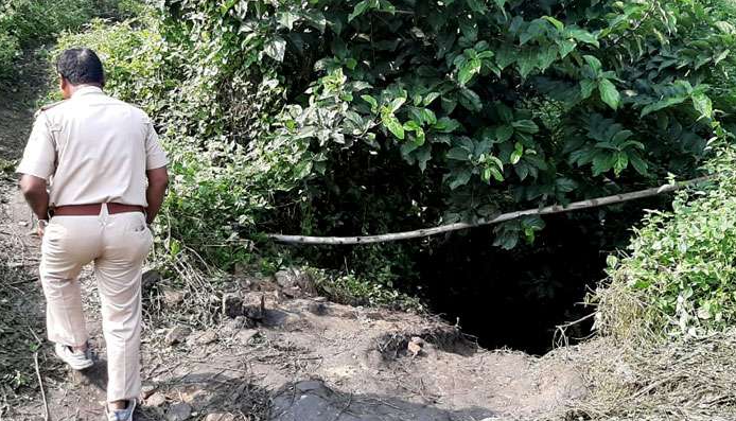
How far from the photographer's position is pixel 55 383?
134 inches

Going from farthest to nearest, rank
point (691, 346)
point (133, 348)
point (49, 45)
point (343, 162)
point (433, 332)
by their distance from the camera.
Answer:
point (49, 45) > point (343, 162) > point (433, 332) > point (691, 346) > point (133, 348)

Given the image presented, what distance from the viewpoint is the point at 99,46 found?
679 centimetres

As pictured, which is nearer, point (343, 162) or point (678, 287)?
point (678, 287)

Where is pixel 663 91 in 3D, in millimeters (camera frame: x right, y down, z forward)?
(2009, -808, 4586)

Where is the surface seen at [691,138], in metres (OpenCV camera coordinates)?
(2.28, -0.51, 4.74)

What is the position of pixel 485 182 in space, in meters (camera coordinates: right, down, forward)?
(0.87, -0.21, 5.02)

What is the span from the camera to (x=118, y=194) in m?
2.92

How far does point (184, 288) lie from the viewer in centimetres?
412

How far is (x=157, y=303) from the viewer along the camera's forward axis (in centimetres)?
399

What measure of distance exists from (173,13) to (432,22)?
7.38ft

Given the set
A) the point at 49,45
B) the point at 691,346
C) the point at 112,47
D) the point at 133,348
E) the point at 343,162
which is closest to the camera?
the point at 133,348

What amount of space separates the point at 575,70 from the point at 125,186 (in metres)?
2.86

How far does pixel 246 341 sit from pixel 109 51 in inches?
159

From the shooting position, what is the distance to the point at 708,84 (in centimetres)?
495

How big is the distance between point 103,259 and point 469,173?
2483 millimetres

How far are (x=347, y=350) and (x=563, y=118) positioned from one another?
234cm

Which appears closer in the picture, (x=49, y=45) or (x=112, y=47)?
(x=112, y=47)

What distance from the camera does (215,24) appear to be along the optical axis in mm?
5191

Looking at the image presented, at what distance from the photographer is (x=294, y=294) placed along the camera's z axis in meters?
4.55

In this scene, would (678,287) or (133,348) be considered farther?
(678,287)

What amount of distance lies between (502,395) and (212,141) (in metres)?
3.01

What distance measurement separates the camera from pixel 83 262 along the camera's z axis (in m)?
3.01
